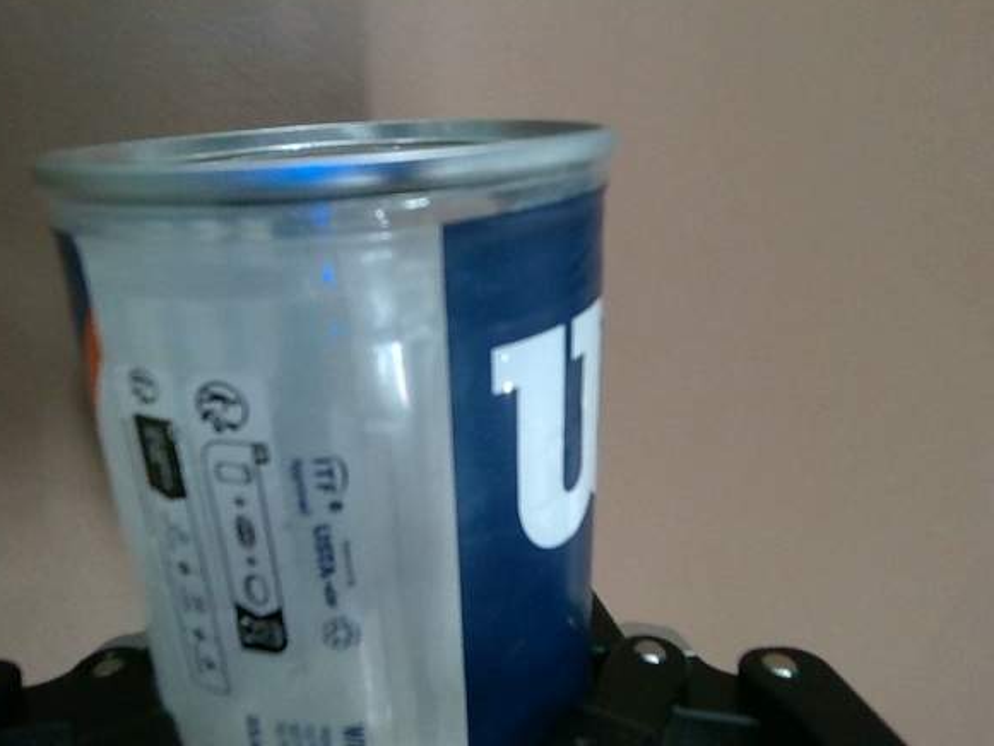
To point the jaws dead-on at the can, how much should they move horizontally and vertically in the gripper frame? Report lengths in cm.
left 0.2 / up 7.2

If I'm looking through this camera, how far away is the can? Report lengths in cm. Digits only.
7.4

